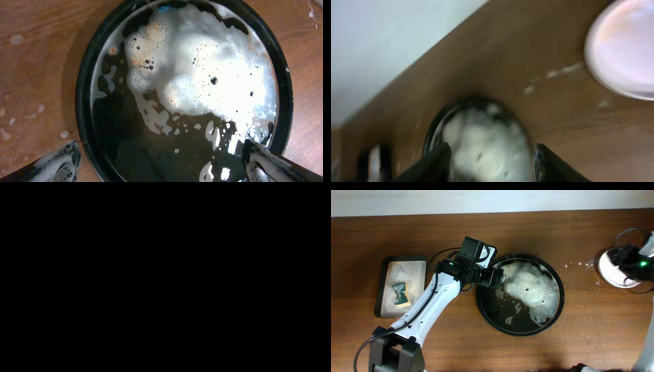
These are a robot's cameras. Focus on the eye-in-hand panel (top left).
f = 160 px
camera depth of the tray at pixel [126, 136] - 23.2 cm.
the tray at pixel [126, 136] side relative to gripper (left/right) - Left.
